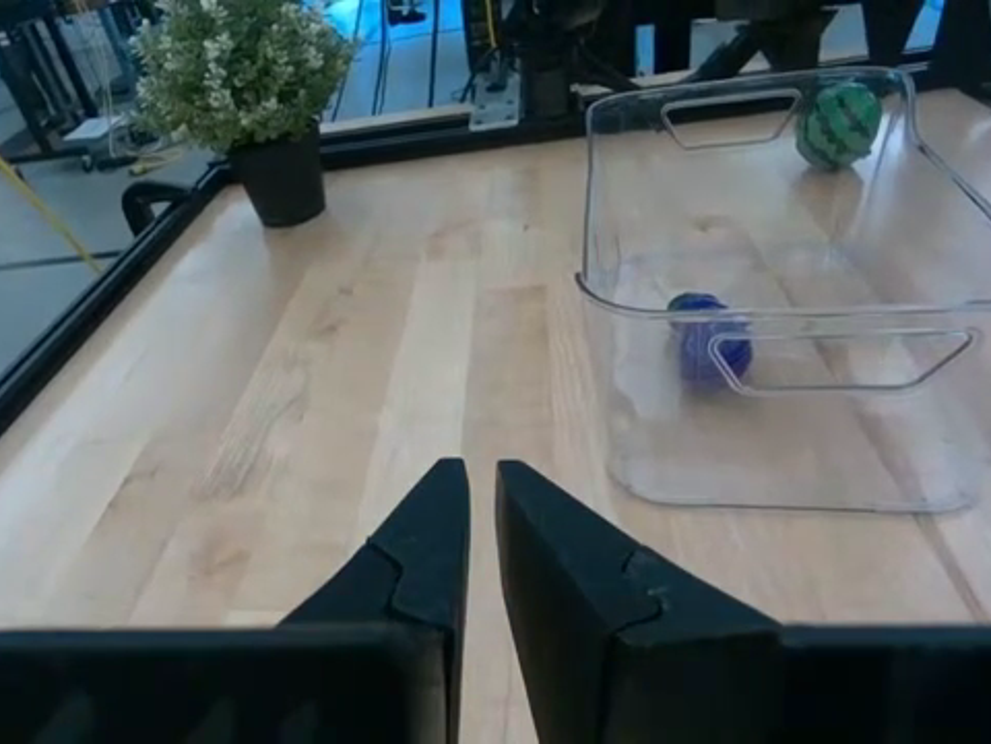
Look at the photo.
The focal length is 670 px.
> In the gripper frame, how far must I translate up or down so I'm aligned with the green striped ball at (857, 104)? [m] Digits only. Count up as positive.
+0.074
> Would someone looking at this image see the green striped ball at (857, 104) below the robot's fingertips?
no
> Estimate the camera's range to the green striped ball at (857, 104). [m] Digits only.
0.400
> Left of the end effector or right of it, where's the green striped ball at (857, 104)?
right
